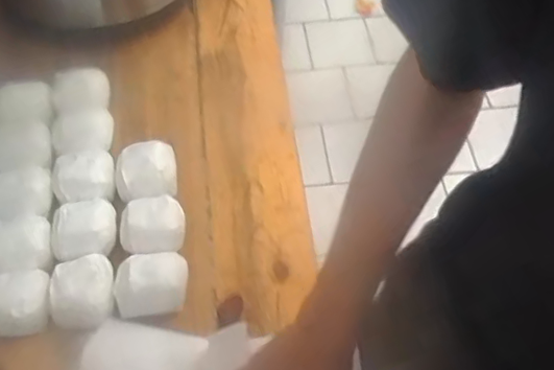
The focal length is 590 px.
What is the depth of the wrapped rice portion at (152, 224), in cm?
74.2
